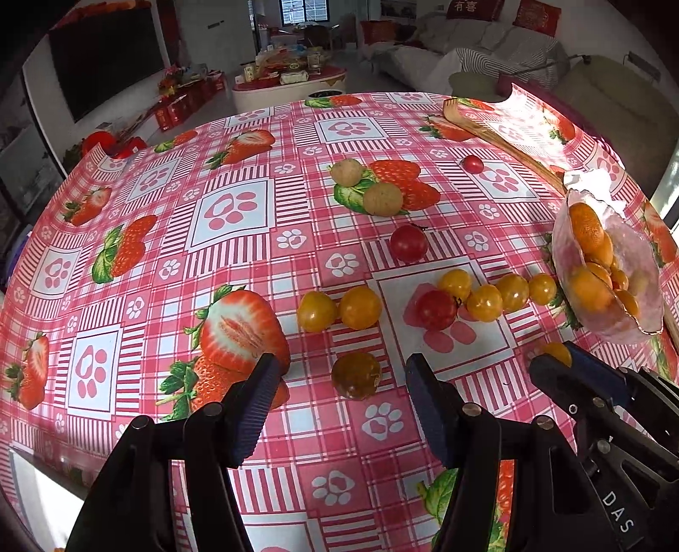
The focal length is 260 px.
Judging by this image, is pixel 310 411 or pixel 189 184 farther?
pixel 189 184

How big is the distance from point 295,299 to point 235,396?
80 mm

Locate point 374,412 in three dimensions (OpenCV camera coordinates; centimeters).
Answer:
(1.5, 5.8, 11.4)

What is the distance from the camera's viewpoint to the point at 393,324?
0.455 feet

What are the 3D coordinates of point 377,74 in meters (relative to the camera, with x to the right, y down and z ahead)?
(0.408, -2.527, 2.289)

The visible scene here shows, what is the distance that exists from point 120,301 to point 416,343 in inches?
8.55

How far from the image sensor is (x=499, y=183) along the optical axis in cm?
20.9

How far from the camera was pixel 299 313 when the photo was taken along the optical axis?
5.13 inches

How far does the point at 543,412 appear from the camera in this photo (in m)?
0.103

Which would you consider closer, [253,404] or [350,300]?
[253,404]

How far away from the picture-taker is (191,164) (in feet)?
0.817

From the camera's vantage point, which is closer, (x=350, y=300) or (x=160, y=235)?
(x=350, y=300)

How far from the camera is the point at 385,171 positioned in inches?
8.40

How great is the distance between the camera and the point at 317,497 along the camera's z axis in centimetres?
9.3

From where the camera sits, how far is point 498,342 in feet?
0.421

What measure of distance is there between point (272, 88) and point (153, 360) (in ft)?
4.859

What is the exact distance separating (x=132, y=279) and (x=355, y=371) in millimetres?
190
